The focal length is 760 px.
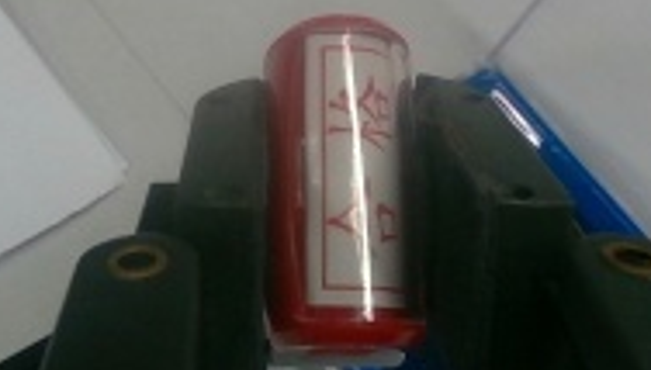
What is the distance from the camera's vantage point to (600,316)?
6.6 centimetres

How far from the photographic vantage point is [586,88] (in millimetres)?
230

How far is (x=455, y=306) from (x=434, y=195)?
13 mm

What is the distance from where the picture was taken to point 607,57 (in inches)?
9.26

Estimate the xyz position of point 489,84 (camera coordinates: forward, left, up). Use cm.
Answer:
(20.6, -4.4, 2.8)

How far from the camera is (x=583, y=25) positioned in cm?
24.0

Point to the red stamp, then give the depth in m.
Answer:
(337, 195), 0.090 m

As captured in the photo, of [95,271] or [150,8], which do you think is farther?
[150,8]

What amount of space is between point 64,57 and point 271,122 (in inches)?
5.76

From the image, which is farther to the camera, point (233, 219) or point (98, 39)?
point (98, 39)

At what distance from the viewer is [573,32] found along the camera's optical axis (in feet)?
0.783

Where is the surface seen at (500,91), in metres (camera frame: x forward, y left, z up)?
(0.205, -0.047, 0.026)

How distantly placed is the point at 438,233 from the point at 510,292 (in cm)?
1.4

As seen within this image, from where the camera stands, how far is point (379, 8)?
237mm

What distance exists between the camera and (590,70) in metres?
0.233

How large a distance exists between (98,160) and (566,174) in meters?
0.124

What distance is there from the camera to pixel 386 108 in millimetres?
95

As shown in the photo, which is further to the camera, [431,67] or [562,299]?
[431,67]
